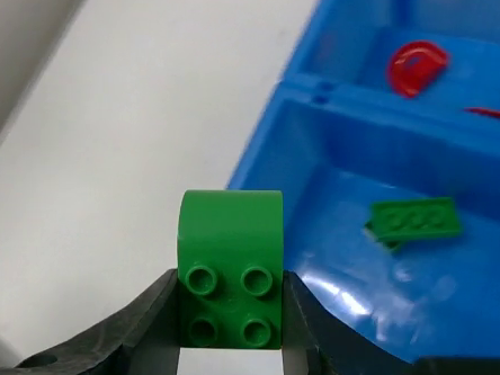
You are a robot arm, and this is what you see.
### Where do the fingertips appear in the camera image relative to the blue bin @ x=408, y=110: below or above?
The fingertips appear below the blue bin @ x=408, y=110 in the camera image.

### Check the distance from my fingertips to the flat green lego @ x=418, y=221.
The straight-line distance between the gripper tips and the flat green lego @ x=418, y=221 is 24.2 centimeters.

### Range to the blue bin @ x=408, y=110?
The blue bin @ x=408, y=110 sits 28.2 centimeters from the camera.

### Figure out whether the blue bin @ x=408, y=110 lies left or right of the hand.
The blue bin @ x=408, y=110 is positioned to the gripper's right.

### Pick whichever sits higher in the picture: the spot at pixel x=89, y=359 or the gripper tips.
The gripper tips are higher in the picture.

